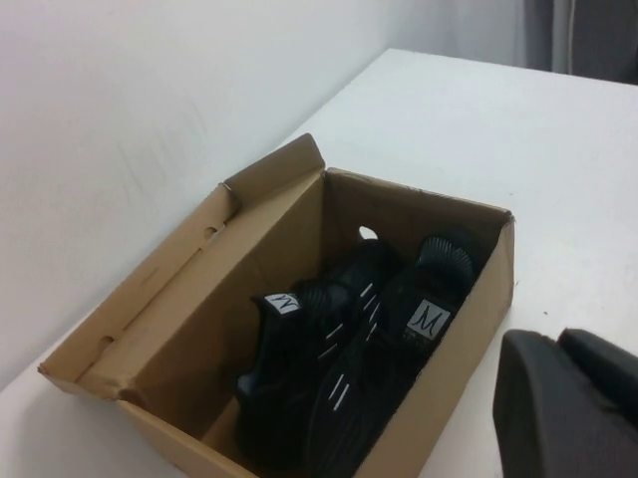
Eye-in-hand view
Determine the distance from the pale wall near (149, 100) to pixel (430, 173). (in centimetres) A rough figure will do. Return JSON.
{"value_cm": 37}
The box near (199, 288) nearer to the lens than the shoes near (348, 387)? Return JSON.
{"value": false}
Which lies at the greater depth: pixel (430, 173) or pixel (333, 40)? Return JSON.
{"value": "pixel (333, 40)"}
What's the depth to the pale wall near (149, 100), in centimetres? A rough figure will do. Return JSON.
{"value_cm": 74}
